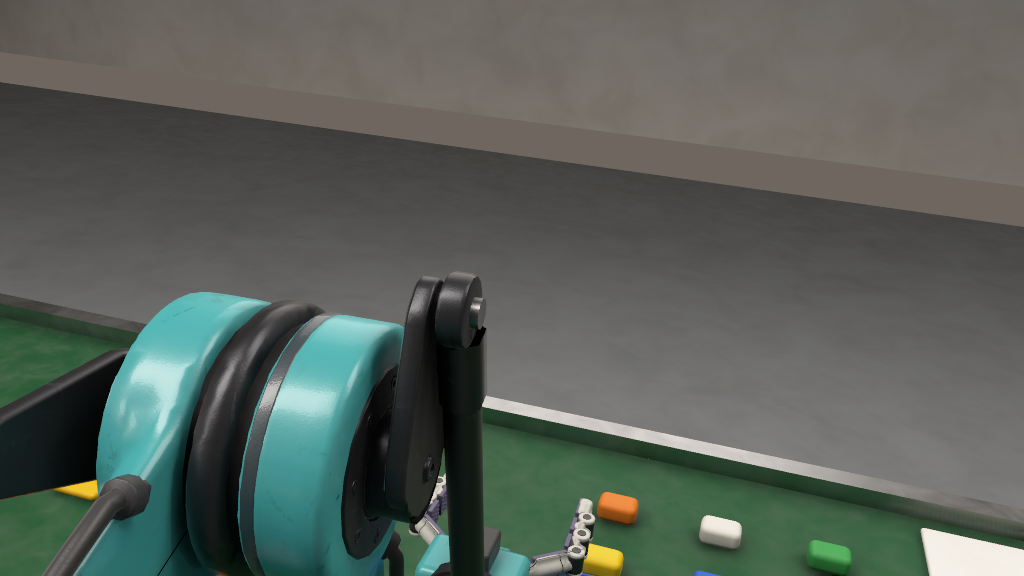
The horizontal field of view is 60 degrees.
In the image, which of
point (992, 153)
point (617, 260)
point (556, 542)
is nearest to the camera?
point (556, 542)

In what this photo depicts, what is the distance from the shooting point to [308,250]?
4.074 meters

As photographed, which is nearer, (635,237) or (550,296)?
(550,296)

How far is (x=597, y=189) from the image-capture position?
17.270 ft

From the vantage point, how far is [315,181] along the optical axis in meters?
5.047

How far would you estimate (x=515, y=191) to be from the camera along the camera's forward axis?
512.1 centimetres

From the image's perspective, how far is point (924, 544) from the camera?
1041 millimetres

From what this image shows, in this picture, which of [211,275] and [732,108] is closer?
[211,275]

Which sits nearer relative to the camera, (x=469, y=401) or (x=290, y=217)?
(x=469, y=401)

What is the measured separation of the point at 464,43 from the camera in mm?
6724

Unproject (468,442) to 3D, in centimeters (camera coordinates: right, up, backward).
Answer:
(-1.6, -5.7, -32.9)

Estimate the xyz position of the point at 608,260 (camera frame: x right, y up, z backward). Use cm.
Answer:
(45.5, 13.0, -420.5)

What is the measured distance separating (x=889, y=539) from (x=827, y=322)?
2.798 m

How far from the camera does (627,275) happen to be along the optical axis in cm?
404.7

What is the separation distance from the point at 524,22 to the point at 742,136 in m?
1.788

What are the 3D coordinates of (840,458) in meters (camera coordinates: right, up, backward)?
(1.020, -0.529, -2.766)

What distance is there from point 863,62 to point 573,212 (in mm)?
2573

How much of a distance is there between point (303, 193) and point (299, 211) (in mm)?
303

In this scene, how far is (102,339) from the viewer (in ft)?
4.545

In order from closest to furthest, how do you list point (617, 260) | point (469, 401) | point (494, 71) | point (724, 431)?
point (469, 401)
point (724, 431)
point (617, 260)
point (494, 71)

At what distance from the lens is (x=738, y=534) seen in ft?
3.306

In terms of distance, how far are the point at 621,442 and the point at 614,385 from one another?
1935mm

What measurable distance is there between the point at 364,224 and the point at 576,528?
3.784 metres
